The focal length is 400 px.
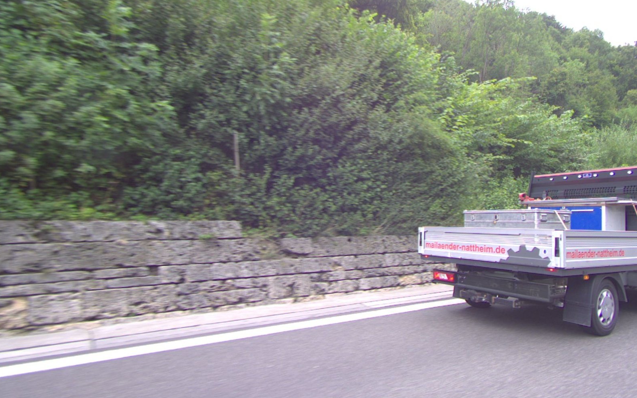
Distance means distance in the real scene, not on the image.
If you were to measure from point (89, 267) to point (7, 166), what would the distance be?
1716 millimetres

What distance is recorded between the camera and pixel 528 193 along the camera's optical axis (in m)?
5.69

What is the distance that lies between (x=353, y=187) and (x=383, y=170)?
1.05m

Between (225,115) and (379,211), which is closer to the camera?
(225,115)

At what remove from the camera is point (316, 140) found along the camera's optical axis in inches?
312

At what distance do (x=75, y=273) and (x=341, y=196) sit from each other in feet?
15.4

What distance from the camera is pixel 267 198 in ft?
23.1

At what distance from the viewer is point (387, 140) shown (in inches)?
351

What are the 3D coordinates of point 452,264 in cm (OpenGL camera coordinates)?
(140, -66, -413)

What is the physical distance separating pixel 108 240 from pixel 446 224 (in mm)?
4581

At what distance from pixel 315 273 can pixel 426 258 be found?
3.06 metres

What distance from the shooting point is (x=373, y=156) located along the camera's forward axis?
843cm

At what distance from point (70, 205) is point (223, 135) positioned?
265 centimetres

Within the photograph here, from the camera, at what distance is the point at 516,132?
1560 centimetres

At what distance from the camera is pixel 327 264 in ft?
24.0

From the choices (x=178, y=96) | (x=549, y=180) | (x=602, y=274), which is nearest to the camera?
(x=602, y=274)

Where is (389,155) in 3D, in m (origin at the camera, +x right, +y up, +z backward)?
(1.55, 0.90, -8.68)

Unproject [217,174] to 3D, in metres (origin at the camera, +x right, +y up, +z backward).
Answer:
(-1.82, 0.42, -7.10)

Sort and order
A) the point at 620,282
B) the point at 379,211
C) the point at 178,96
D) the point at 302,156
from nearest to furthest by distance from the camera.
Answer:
the point at 620,282, the point at 178,96, the point at 302,156, the point at 379,211

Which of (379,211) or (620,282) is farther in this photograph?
(379,211)

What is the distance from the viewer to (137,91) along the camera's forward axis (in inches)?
254

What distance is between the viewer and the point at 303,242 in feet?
23.5

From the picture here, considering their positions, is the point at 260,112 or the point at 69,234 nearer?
the point at 69,234
